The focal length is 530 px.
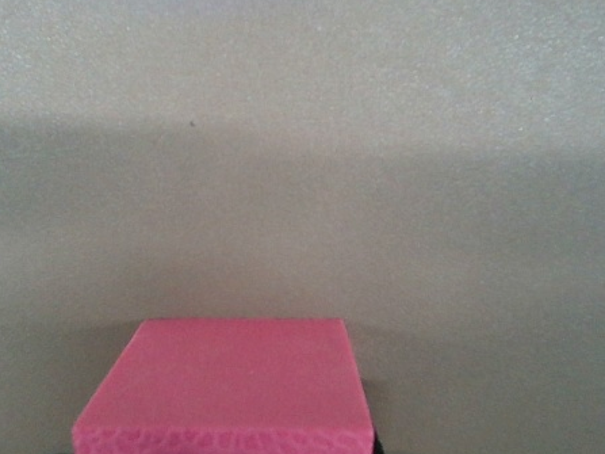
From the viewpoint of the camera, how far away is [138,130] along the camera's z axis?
0.143 metres

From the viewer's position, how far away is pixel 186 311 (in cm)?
15.5

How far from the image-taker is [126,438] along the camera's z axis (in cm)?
10.6

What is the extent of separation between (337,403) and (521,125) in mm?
90

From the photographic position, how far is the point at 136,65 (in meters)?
0.139

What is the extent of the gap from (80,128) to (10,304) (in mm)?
58

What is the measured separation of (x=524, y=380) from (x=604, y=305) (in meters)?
0.032

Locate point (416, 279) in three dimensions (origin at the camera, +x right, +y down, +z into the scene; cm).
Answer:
(3.3, 1.5, 15.5)

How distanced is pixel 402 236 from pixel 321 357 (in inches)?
1.66

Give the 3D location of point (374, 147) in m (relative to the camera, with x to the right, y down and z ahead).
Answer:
(0.020, -0.022, 0.147)

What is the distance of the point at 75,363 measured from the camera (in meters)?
0.157

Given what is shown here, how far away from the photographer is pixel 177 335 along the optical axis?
0.477ft

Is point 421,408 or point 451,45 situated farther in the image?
point 421,408

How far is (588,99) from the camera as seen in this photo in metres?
0.146

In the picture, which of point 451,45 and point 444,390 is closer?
point 451,45

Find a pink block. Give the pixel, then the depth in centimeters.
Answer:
(226, 416), 11.0 centimeters

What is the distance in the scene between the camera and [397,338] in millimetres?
158

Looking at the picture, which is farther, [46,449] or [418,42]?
[46,449]
